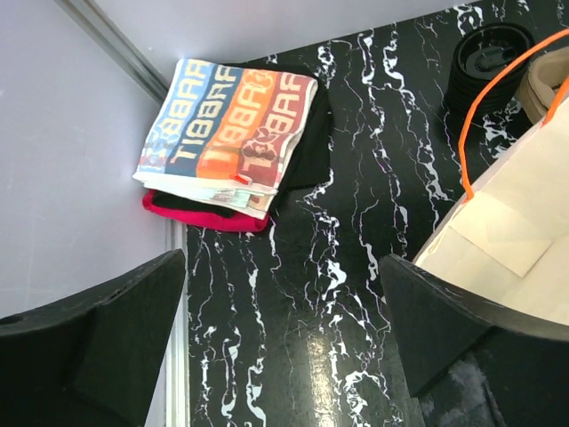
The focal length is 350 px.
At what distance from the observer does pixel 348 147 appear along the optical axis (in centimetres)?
55.0

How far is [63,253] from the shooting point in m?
0.414

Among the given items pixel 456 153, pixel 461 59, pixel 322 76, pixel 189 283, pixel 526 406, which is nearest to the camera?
pixel 526 406

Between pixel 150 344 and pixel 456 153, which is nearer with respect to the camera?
pixel 150 344

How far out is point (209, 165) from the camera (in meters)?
0.519

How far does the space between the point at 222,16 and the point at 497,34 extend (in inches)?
15.71

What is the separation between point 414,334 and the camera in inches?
4.34

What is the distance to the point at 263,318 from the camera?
50.8cm

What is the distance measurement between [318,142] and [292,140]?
4.3 cm

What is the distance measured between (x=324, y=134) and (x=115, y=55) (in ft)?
1.194

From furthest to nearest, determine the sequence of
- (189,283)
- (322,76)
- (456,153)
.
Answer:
(322,76)
(189,283)
(456,153)

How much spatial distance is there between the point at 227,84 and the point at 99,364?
0.573 m

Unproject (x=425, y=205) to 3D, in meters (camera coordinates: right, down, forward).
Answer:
(0.201, -0.017, 0.497)

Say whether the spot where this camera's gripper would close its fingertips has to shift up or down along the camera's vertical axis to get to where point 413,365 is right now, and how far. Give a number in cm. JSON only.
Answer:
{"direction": "down", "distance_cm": 2.8}

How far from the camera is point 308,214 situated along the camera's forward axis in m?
0.535

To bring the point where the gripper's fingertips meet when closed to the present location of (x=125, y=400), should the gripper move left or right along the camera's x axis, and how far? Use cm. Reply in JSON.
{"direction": "left", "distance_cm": 4.4}

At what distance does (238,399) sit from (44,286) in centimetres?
29.0

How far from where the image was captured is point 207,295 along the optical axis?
53.9 centimetres

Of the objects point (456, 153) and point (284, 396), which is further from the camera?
point (456, 153)

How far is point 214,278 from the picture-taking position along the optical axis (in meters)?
0.544

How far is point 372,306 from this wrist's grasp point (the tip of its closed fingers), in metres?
0.365

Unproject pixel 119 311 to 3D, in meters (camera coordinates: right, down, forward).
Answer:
(-0.046, 0.026, 0.094)

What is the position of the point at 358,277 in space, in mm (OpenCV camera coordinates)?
(103, 87, 492)

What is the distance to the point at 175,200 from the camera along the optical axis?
0.556 m

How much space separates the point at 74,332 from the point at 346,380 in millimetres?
448

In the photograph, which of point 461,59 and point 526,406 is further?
point 461,59

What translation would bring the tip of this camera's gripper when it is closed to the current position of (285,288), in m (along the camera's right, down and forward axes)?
(0.002, 0.087, 0.363)
